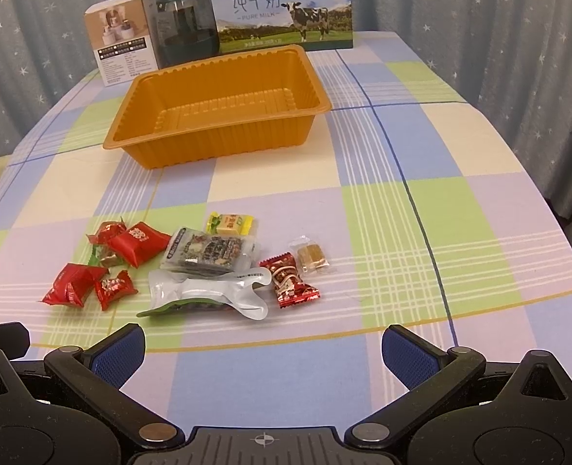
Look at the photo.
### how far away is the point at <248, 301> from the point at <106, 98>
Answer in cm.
59.7

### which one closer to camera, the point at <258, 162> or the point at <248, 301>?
point at <248, 301>

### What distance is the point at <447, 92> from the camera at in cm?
52.3

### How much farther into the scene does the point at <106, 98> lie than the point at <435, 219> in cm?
29.9

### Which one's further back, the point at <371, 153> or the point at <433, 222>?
point at <371, 153>

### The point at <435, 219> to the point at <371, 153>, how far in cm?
12.7

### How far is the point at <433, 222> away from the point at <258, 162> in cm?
21.6

